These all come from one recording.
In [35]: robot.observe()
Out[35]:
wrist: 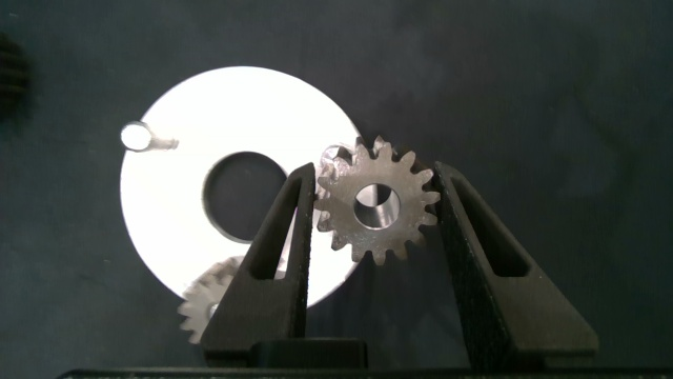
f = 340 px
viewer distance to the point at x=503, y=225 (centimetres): 8.9
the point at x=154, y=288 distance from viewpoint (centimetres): 19.7
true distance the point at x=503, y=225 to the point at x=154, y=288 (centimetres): 19.2
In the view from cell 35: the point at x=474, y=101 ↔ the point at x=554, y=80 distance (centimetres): 4.4
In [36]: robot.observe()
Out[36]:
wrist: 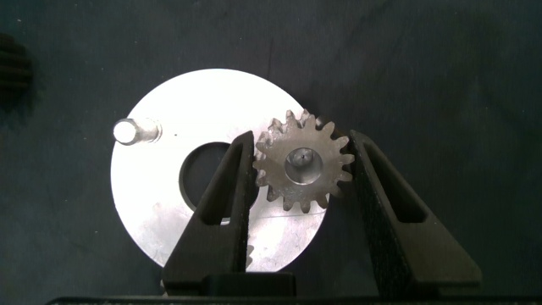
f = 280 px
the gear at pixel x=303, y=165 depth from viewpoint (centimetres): 11.7
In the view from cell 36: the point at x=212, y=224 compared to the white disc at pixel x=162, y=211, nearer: point at x=212, y=224
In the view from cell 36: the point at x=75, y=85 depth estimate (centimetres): 17.3
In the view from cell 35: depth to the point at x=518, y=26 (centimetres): 17.8
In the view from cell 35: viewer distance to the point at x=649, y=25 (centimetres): 17.7
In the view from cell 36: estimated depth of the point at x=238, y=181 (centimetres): 9.0
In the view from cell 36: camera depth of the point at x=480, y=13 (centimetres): 16.1
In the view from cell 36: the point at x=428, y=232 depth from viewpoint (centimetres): 7.3
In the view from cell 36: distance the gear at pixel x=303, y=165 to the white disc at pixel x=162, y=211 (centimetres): 10.6
